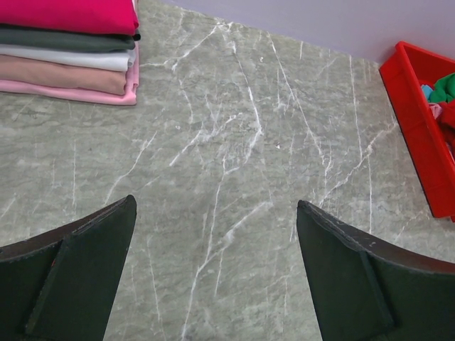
**Question:** State the lateral offset of the red cloth located at <95, 17> with respect to the gripper tips.
**Answer:** 14.3 cm to the left

**Question:** would 20 cm of forward travel leave the gripper short of the red cloth located at <95, 17>
(yes/no)
**Answer:** Yes

